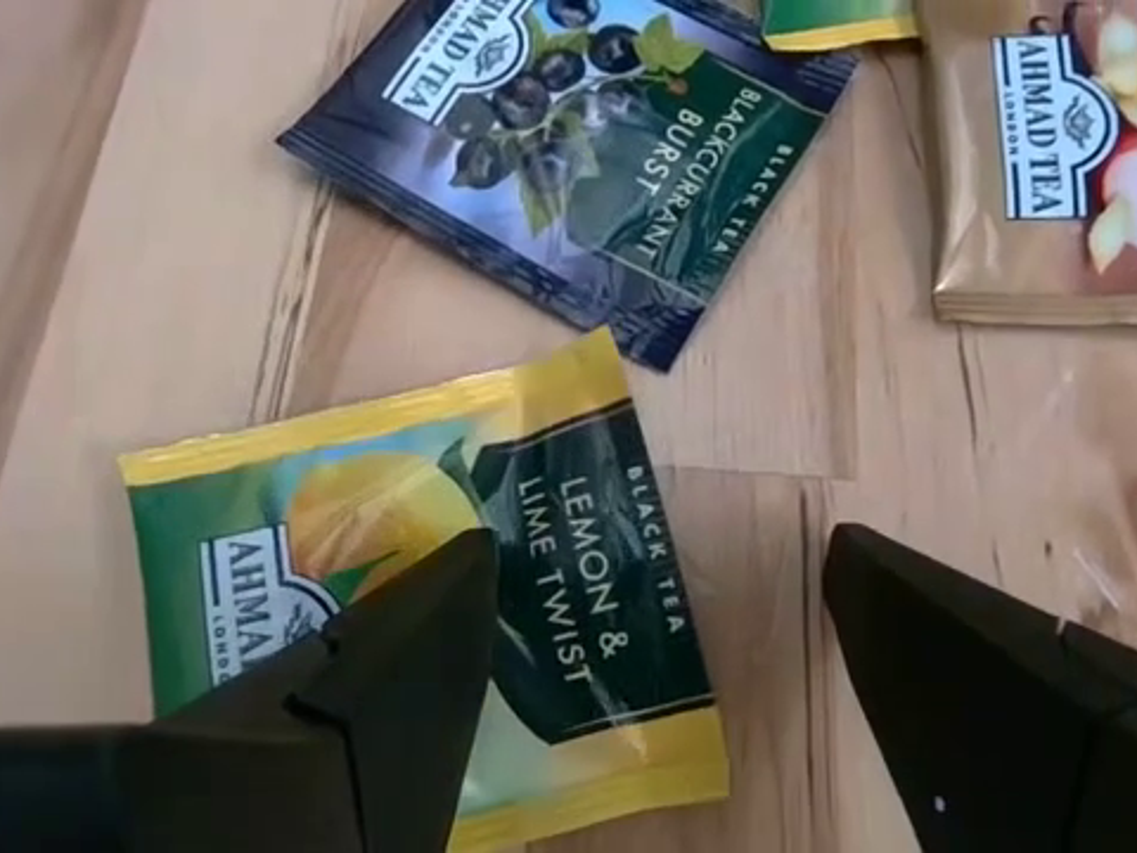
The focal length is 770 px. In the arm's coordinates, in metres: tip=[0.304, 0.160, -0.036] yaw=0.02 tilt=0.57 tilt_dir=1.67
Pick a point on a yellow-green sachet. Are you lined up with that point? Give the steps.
Yellow-green sachet: at (541, 546)
Going straight down, the gripper lands at: (679, 557)
Error right in the image ≈ -0.019 m
Error up in the image ≈ 0.001 m
Image right, in the arm's axes = (cos(yaw), sin(yaw)) = (cos(0.02), sin(0.02)) = (1.000, 0.020)
Image up, in the arm's axes = (-sin(yaw), cos(yaw)) = (-0.020, 1.000)
Move = error right × image right + error up × image up = -0.019 × (1.000, 0.020) + 0.001 × (-0.020, 1.000) = (-0.019, 0.001) m
Goal = tip + move = (0.304, 0.160) + (-0.019, 0.001) = (0.285, 0.161) m
Length of the move = √((-0.019)² + 0.001²) = 0.019 m
Lined up (within 0.02 m)? 0.019 < 0.02, so yes
